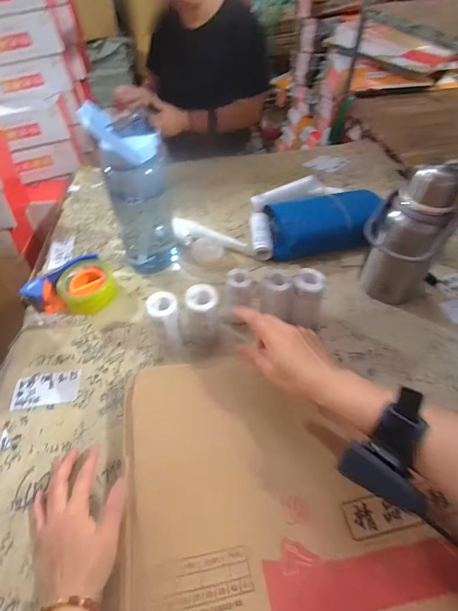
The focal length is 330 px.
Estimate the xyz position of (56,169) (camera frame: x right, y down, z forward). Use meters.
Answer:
(-0.591, -0.468, 1.023)

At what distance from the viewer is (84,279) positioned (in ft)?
2.12

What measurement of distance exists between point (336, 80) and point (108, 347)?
4.892 ft

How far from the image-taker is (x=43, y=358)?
55.0 cm

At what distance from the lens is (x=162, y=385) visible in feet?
1.53

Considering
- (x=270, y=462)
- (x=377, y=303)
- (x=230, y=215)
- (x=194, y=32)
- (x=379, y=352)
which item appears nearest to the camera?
(x=270, y=462)

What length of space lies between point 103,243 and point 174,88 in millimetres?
706

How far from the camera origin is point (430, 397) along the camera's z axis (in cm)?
53.3

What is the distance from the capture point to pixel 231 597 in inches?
14.49

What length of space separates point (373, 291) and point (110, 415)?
19.09 inches

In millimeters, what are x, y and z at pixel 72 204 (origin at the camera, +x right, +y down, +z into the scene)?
(-433, -283, 840)

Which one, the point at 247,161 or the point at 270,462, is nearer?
the point at 270,462

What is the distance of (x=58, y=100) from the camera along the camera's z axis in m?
0.90

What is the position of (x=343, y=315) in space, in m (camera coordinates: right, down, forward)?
(0.199, 0.011, 0.616)

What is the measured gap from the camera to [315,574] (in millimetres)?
384

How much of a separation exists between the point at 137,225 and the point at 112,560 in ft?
1.57

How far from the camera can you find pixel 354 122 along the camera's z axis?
130.1cm

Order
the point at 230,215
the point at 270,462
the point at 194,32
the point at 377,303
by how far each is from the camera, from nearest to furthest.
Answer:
the point at 270,462 < the point at 377,303 < the point at 230,215 < the point at 194,32

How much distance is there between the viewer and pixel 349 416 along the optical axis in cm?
36.8

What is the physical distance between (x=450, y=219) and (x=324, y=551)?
438 millimetres

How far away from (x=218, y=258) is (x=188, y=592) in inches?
19.62

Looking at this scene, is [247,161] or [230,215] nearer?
[230,215]

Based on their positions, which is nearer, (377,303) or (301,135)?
(377,303)
